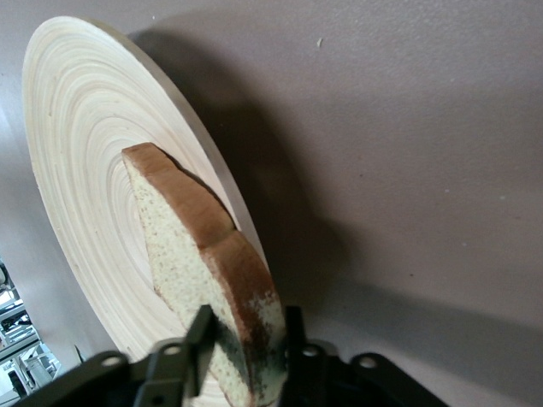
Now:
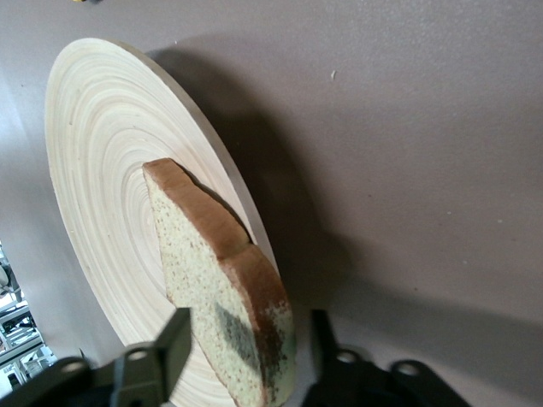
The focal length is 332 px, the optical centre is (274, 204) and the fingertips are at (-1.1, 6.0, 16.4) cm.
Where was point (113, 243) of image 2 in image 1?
[101, 239]
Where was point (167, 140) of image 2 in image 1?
[147, 126]
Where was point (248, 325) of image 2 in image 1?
[231, 317]
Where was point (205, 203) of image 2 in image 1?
[188, 188]
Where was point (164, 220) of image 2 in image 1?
[148, 208]
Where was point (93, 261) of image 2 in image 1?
[82, 259]
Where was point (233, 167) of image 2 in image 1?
[214, 148]
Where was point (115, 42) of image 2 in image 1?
[87, 19]
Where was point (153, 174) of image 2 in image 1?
[133, 159]
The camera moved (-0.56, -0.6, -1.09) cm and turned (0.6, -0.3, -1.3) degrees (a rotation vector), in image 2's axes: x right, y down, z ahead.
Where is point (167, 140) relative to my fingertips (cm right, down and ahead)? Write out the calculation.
Same point in image 1: (147, 126)
Lens distortion: small
Corrected for the turn = (147, 126) rotated by (-0.6, 0.3, 1.3) degrees = (151, 127)
Shift in x = 151 − 167 = -16 px
Pixels from centre = 151 − 274 = -123 px
Depth = (focal length × move right − pixels from centre × move ahead) ÷ shift = (332 × (-0.56) − (-123) × (-1.09)) ÷ (-16) = (-185.92 − 134.07) ÷ (-16) = -319.99 ÷ (-16) = 20.0 cm
Right of the camera = (x − centre x) × depth ÷ focal length = (167 − 274) × 20.0 ÷ 332 = -6.4 cm
Down from the camera = (y − centre y) × depth ÷ focal length = (140 − 204) × 20.0 ÷ 332 = -3.9 cm
Offset = (right, down, depth) − fingertips = (-6.4, -3.9, 20.0) − (-1.1, 6.0, 16.4) = (-5.3, -9.9, 3.6) cm
Between the fingers? no
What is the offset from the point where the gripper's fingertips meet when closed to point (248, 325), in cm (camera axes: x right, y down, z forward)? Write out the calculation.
Same point in image 1: (231, 317)
Lens distortion: small
Corrected for the turn = (231, 317) rotated by (-0.6, 0.3, 1.3) degrees = (230, 320)
Shift in x = 230 − 248 = -18 px
Pixels from centre = 230 − 274 = -44 px
Depth = (focal length × move right − pixels from centre × move ahead) ÷ shift = (332 × (-0.56) − (-44) × (-1.09)) ÷ (-18) = (-185.92 − 47.96) ÷ (-18) = -233.88 ÷ (-18) = 13.0 cm
Right of the camera = (x − centre x) × depth ÷ focal length = (248 − 274) × 13.0 ÷ 332 = -1.0 cm
Down from the camera = (y − centre y) × depth ÷ focal length = (325 − 204) × 13.0 ÷ 332 = 4.7 cm
Offset = (right, down, depth) − fingertips = (-1.0, 4.7, 13.0) − (-1.1, 6.0, 16.4) = (0.1, -1.3, -3.4) cm
Between the fingers? maybe
